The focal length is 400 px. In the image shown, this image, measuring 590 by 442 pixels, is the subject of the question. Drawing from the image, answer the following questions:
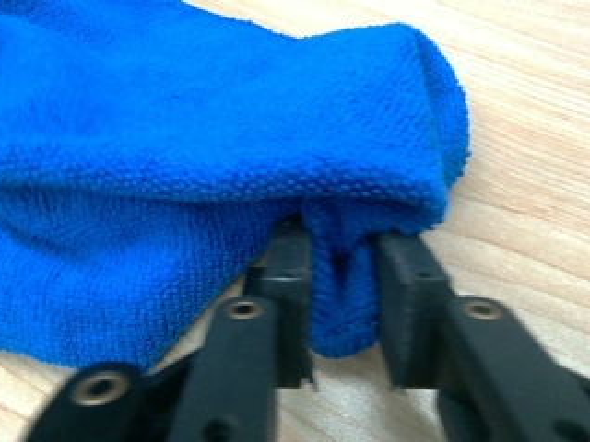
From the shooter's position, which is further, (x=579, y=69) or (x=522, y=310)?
(x=579, y=69)

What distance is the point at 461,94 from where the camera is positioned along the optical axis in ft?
0.359

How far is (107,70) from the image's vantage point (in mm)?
160

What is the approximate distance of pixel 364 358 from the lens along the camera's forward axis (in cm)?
9.2

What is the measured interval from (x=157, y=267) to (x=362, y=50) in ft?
0.234

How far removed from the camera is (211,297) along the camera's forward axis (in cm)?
10.0

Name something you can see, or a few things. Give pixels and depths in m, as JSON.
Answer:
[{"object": "blue cloth", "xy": [192, 150], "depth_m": 0.090}]

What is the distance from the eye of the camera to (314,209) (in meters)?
0.090

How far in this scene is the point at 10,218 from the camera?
102mm

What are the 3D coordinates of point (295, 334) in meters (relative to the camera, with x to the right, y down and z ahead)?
(0.000, 0.020, 0.072)

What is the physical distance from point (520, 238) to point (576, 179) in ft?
0.097

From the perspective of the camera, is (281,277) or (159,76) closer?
(281,277)

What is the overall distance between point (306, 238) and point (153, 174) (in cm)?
3.6

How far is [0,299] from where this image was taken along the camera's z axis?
0.323ft

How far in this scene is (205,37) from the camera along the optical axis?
173mm

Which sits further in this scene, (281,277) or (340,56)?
(340,56)

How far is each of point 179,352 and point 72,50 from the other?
0.435 ft

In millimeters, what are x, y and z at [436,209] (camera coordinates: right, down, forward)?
(30, -3, 83)
